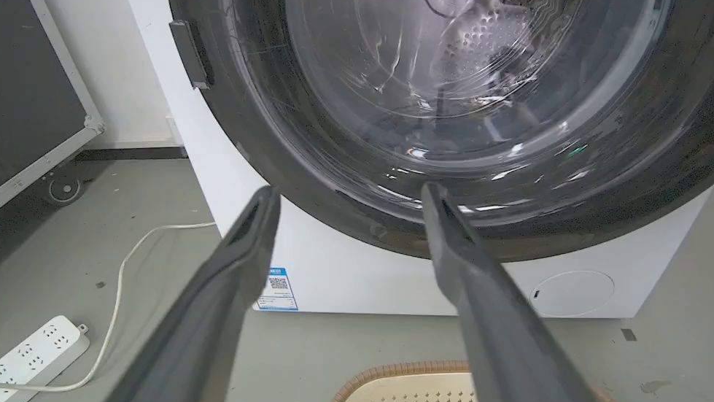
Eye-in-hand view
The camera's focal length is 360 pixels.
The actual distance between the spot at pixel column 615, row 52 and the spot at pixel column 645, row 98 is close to 5.1 centimetres.
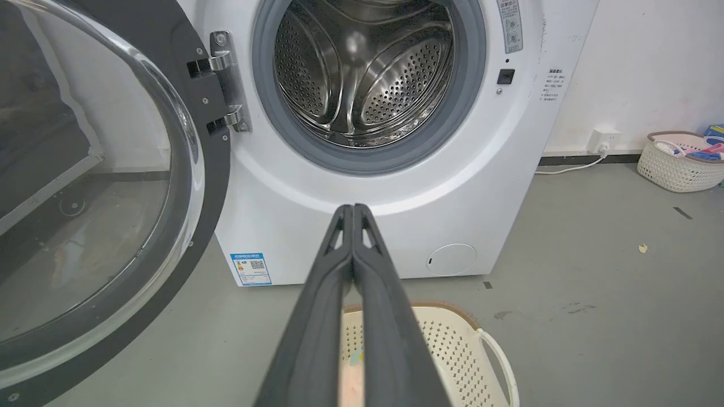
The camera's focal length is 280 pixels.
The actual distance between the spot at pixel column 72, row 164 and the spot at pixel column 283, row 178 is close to 27.8 centimetres.
